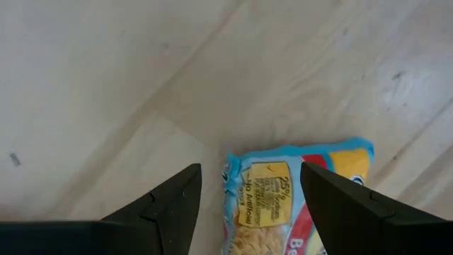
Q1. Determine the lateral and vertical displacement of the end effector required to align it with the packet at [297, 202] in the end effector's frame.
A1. Right: 3.2 cm, down: 3.5 cm.

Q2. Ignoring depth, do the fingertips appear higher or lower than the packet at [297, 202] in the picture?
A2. Higher.

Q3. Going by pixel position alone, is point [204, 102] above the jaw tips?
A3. Yes.

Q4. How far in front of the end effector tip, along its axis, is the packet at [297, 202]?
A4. 2.1 cm.

